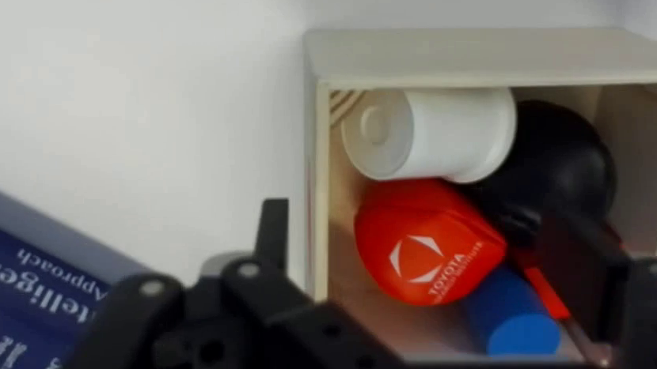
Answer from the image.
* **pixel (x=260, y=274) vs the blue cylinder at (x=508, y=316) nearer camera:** pixel (x=260, y=274)
